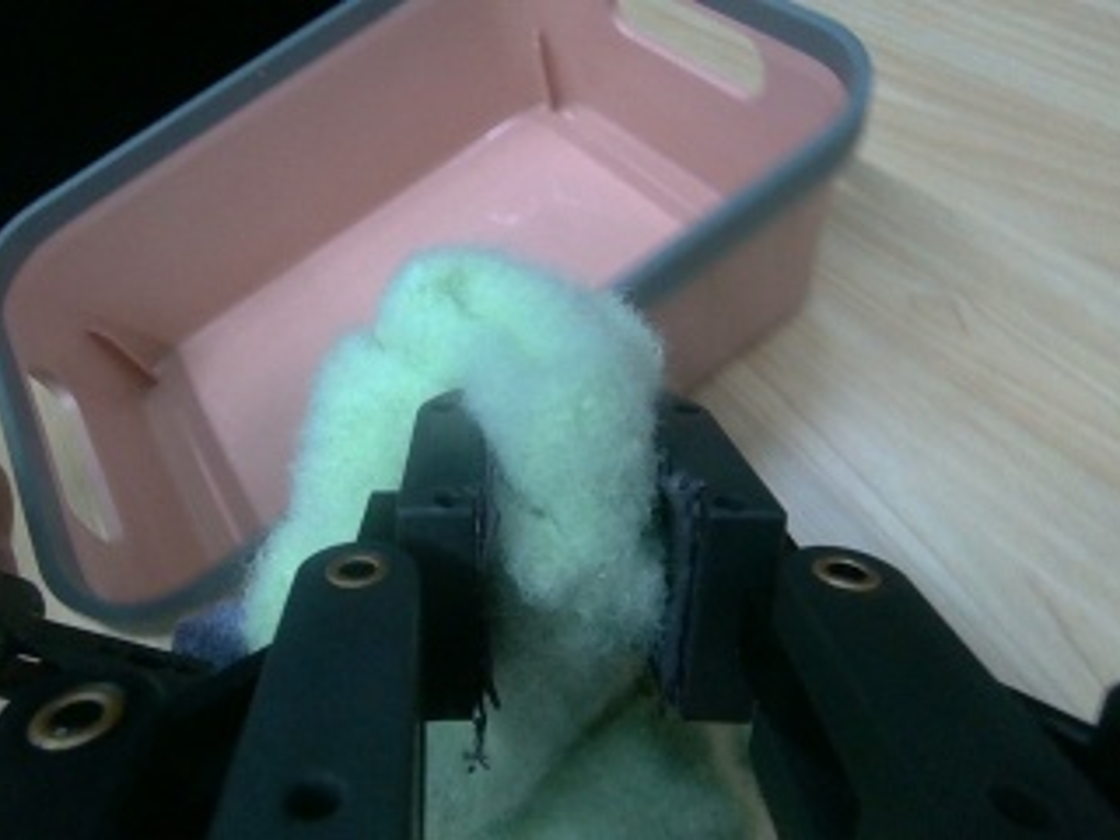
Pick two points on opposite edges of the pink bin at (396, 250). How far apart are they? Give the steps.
Physical size: about 27.2 cm
Endpoints: (3, 426), (857, 45)
Apparent size = sqrt((857 - 3)^2 + (426 - 45)^2) = 935 px
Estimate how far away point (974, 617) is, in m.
0.212
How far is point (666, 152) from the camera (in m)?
0.323
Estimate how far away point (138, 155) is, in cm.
29.2
